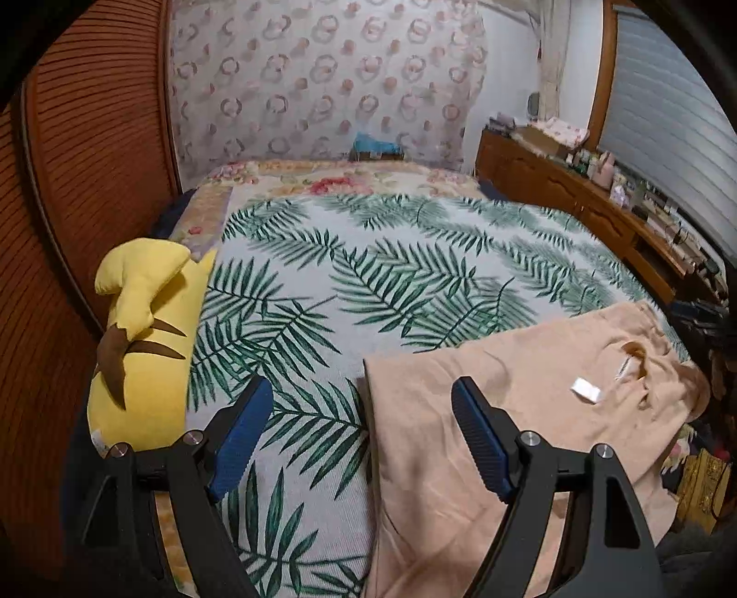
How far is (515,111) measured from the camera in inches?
65.94

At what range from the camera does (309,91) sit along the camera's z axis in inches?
58.11

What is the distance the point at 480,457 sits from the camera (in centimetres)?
7.9

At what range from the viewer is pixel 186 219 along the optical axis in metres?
0.706

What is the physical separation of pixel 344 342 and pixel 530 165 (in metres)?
1.946

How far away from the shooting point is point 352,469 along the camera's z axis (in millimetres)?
149

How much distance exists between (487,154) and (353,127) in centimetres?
107.0

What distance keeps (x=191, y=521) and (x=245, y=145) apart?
216.1cm

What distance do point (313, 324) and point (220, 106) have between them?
2.045m

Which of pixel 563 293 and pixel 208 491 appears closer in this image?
pixel 208 491

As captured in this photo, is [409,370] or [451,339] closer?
[409,370]

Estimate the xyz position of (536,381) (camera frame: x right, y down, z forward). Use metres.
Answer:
(0.144, 0.059, 0.196)

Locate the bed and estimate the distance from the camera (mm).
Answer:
[415,258], 293 mm

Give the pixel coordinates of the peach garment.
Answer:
(516, 414)

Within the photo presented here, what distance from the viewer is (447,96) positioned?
1591mm

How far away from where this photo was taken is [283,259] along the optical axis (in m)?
0.278

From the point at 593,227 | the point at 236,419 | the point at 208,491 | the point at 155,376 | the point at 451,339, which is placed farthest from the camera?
the point at 593,227

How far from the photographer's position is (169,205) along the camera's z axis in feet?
2.692

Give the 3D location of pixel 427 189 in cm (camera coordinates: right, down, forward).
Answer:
(29.6, -53.8, 116.6)
